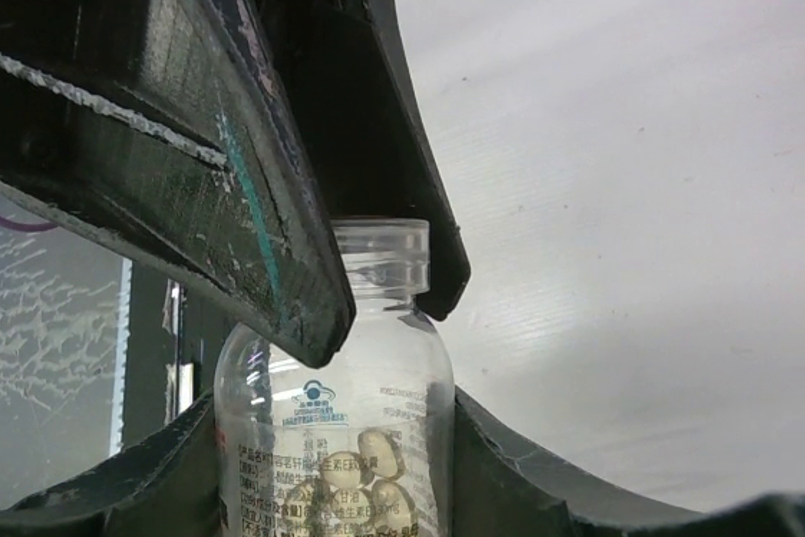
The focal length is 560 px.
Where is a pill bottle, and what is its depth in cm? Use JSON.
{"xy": [337, 450], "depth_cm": 9.9}
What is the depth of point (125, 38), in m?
0.09
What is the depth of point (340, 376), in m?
0.10
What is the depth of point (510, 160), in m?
0.36
